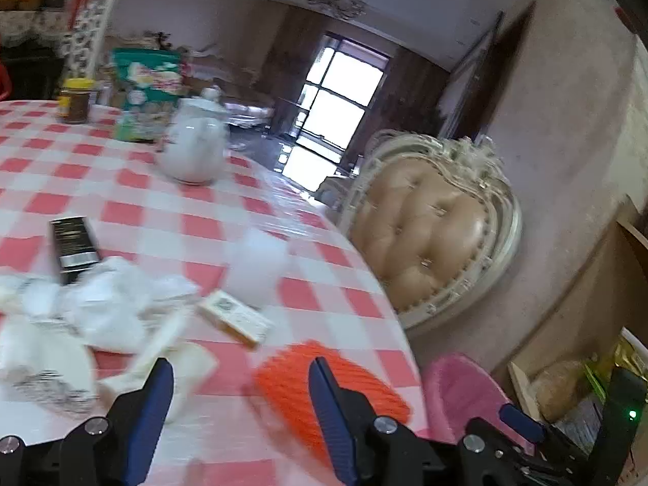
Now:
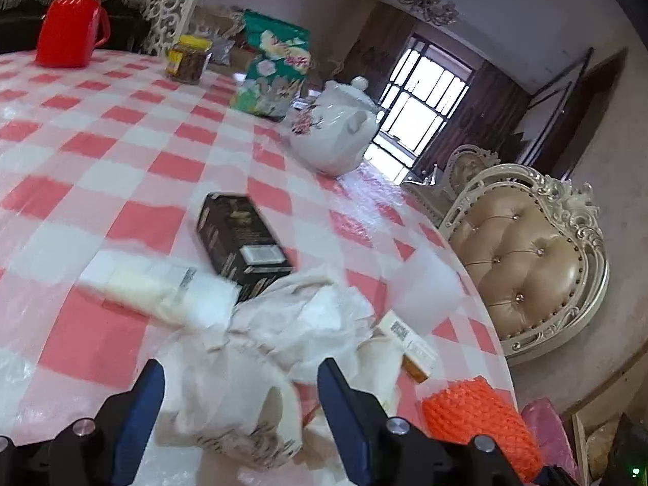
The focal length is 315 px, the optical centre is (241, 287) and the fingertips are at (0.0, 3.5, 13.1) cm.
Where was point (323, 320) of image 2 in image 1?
[92, 295]
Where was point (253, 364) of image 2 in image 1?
[44, 334]
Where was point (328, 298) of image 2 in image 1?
[102, 279]
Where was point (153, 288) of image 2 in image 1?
[2, 295]
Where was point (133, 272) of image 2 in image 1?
out of view
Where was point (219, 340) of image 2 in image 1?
[24, 317]
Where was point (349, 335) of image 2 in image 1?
[119, 304]
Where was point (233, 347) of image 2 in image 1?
[32, 324]
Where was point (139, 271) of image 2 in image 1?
out of view
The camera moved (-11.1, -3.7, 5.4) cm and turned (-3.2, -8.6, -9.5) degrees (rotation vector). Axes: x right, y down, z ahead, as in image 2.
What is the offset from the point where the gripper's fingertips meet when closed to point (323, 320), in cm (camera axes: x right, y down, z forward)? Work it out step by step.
In image 1: (92, 295)
Lens distortion: too large to triangulate
Depth ≈ 15.9 cm
Right of the camera = (x − centre x) × depth ÷ focal length = (323 − 241) × 15.9 ÷ 315 = 4.1 cm
Down from the camera = (y − centre y) × depth ÷ focal length = (320 − 287) × 15.9 ÷ 315 = 1.7 cm
Offset = (right, down, depth) − fingertips = (4.1, 1.7, 15.9) − (0.0, 3.5, 13.1) = (4.1, -1.8, 2.8) cm
Would closing now pinch that exact spot? no
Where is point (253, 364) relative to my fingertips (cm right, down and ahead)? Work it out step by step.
In image 1: (44, 334)
Lens distortion: too large to triangulate
Depth ≈ 13.8 cm
Right of the camera = (x − centre x) × depth ÷ focal length = (253 − 241) × 13.8 ÷ 315 = 0.5 cm
Down from the camera = (y − centre y) × depth ÷ focal length = (364 − 287) × 13.8 ÷ 315 = 3.4 cm
Offset = (right, down, depth) − fingertips = (0.5, 3.4, 13.8) − (0.0, 3.5, 13.1) = (0.5, -0.1, 0.7) cm
Would closing now pinch that exact spot? maybe
